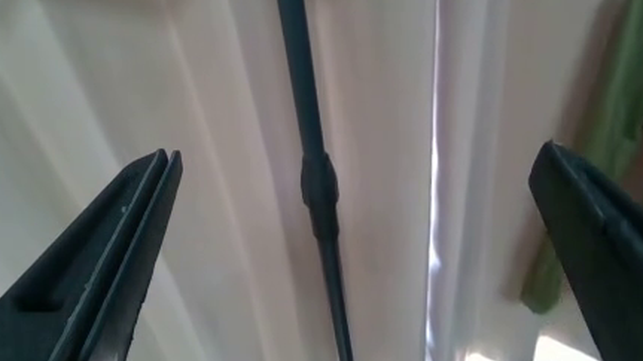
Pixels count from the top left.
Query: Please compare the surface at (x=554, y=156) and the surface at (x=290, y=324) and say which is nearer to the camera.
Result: surface at (x=554, y=156)
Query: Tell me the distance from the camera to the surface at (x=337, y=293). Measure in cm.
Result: 51.9
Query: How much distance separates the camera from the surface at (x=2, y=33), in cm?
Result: 47.0
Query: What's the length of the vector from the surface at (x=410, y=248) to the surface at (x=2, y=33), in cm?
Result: 56.8
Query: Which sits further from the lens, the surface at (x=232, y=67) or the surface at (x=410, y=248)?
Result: surface at (x=410, y=248)
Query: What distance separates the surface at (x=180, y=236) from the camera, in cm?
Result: 66.2
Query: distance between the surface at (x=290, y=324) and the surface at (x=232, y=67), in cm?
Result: 49.1
